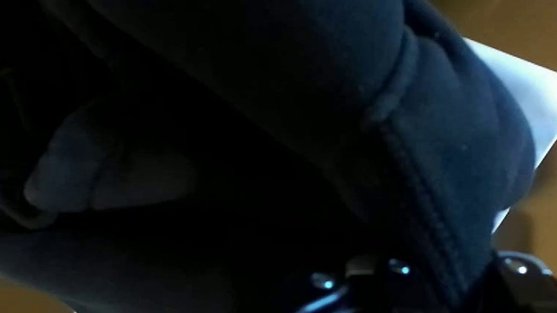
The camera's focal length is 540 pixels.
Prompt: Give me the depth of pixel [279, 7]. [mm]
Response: Approx. 119 mm

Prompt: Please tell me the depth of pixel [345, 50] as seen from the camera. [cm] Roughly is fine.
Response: Approx. 12 cm

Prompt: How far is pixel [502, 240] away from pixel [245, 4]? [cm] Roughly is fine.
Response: Approx. 32 cm

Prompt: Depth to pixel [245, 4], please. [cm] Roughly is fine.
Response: Approx. 12 cm

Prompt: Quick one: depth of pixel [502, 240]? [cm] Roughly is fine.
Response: Approx. 38 cm

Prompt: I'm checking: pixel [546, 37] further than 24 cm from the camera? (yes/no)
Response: Yes

